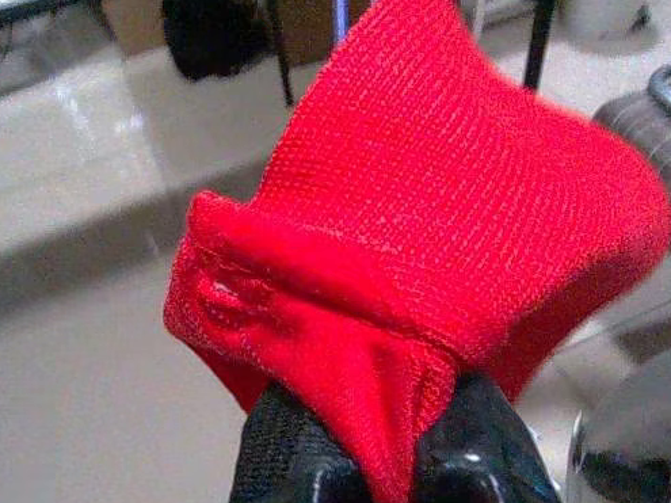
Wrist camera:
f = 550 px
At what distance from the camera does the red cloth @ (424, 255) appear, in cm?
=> About 6.9 cm
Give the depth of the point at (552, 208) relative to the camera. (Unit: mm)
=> About 75 mm
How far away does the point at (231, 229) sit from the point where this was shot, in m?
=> About 0.074 m
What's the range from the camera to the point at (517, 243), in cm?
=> About 7.1 cm
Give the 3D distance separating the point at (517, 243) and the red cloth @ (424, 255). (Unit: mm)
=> About 13 mm
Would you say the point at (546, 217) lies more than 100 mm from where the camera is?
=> No
